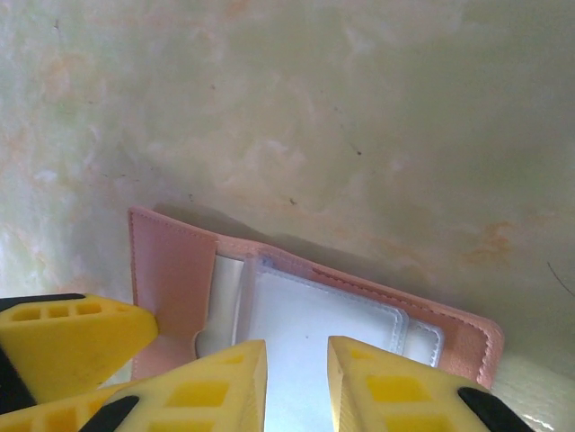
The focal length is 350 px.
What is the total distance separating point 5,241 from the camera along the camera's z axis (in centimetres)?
26.9

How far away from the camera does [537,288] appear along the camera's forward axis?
92 millimetres

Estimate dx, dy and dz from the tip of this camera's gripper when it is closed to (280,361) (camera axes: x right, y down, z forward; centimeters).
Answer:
(-0.5, 2.0, 4.3)

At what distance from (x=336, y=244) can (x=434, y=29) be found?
71 millimetres

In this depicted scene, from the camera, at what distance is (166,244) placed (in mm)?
160

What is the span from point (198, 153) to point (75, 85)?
0.104 m

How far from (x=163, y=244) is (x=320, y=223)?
79 mm

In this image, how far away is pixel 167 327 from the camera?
6.69 inches

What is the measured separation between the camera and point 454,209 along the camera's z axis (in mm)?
100

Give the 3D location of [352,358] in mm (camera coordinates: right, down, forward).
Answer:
(14, 31, 77)

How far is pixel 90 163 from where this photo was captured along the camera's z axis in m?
0.196

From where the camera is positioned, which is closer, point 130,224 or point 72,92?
point 130,224

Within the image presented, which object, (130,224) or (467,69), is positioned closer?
(467,69)

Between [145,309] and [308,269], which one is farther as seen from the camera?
[145,309]

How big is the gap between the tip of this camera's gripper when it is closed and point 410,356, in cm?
3.7

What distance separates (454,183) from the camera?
100 millimetres

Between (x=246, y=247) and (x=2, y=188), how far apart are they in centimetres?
23.8

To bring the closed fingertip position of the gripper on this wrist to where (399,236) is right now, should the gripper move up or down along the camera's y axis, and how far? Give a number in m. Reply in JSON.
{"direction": "up", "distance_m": 0.030}

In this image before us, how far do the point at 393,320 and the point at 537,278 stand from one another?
0.040 meters

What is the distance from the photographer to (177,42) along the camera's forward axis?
15.0cm

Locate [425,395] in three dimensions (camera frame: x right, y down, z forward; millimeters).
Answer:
(25, 33, 64)

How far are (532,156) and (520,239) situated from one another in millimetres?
22

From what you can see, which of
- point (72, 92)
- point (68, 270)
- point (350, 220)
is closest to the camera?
point (350, 220)

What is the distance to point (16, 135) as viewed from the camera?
0.240 metres

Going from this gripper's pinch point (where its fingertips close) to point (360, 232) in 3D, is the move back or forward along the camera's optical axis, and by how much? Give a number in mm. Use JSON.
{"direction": "forward", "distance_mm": 23}

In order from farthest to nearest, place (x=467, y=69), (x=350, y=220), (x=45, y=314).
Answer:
(x=45, y=314)
(x=350, y=220)
(x=467, y=69)

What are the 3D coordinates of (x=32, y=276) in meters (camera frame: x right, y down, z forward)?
(-0.187, 0.044, 0.251)
